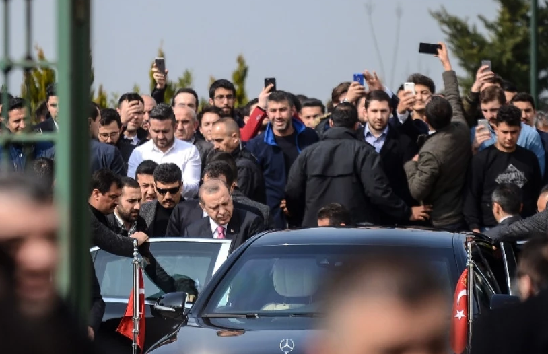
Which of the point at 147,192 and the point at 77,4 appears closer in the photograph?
the point at 77,4

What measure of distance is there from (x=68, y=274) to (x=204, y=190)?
12134mm

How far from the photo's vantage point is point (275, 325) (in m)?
15.5

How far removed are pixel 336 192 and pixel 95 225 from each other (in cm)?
560

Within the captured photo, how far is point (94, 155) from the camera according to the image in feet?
74.3

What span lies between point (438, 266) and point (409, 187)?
290 inches

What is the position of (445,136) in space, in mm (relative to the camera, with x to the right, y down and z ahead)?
(1507, -358, 22837)

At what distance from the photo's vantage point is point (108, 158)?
22552 millimetres

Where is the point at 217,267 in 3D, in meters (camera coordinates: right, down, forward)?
(-0.42, 0.66, 19.05)

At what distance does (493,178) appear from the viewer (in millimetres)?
22703

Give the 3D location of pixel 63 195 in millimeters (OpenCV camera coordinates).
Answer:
(-651, 57, 8028)

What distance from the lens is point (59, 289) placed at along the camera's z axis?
787 cm

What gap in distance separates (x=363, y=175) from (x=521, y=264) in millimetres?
11326

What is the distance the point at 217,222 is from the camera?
66.9ft

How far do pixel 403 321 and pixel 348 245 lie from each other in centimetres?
1150

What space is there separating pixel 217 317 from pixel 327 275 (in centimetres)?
1032

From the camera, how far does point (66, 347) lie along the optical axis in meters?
5.72

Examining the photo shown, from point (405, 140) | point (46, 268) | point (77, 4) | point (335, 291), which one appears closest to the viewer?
point (335, 291)

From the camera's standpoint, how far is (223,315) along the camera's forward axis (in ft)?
52.8

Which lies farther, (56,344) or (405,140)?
(405,140)

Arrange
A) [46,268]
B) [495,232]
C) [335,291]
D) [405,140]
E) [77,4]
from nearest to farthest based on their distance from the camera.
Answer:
[335,291] → [46,268] → [77,4] → [495,232] → [405,140]

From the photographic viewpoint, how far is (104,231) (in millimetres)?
17184
